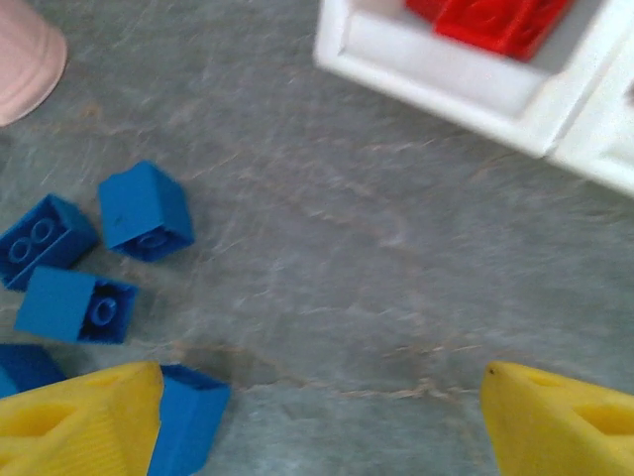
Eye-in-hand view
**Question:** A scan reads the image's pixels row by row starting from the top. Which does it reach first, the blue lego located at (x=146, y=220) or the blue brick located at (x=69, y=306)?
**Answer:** the blue lego

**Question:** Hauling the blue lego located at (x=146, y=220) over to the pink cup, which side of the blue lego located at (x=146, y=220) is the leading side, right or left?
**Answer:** left

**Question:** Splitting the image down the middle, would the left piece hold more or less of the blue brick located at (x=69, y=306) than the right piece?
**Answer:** more

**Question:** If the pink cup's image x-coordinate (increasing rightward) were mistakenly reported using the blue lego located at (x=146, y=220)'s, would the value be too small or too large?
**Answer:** too large

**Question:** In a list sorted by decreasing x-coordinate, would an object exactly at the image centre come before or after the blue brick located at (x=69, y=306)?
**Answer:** before

